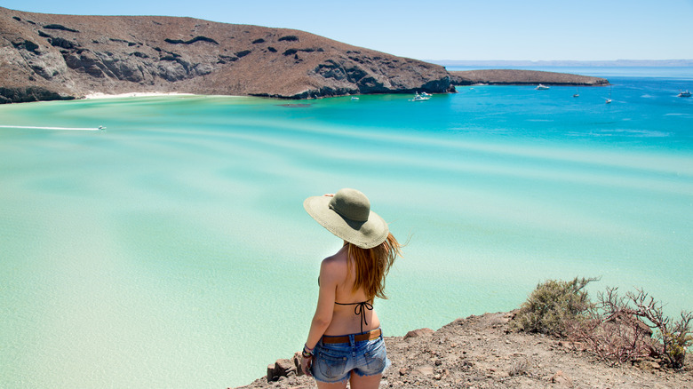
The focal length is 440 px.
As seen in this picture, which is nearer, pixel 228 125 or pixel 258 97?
pixel 228 125

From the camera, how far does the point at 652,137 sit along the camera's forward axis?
75.4ft

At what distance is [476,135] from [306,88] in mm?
33480

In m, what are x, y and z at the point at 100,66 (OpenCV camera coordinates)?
(-30.45, -15.92, 54.25)

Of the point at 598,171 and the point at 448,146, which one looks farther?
the point at 448,146

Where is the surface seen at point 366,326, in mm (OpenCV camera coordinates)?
(108, 714, 2369)

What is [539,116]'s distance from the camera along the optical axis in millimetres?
33531

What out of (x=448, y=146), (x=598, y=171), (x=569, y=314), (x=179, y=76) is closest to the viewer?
(x=569, y=314)

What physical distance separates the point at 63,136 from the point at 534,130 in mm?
25869

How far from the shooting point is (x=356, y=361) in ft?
7.60

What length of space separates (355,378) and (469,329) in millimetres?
2928

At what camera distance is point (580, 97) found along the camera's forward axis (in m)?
57.2

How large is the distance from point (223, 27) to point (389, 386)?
83.5m

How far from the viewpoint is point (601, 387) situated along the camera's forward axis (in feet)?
10.2

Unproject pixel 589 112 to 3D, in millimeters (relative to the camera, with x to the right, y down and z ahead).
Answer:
(20527, -6943, 36969)

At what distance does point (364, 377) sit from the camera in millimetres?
2391

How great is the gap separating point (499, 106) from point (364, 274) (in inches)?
1776

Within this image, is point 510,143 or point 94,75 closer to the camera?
point 510,143

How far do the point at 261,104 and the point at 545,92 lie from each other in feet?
153

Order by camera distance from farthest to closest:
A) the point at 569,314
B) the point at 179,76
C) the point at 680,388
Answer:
the point at 179,76 → the point at 569,314 → the point at 680,388

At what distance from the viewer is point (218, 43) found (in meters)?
72.9

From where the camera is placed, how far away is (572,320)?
14.0 feet

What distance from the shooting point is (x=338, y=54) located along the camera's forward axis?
6569 centimetres
